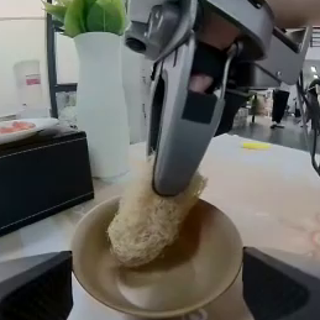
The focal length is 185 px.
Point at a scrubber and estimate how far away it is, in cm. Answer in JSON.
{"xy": [139, 219], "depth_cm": 13.8}
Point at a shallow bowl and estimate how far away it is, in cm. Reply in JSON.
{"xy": [189, 275], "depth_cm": 13.5}
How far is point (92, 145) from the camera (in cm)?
29.0
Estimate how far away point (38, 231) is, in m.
0.182
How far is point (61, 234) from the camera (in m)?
0.183
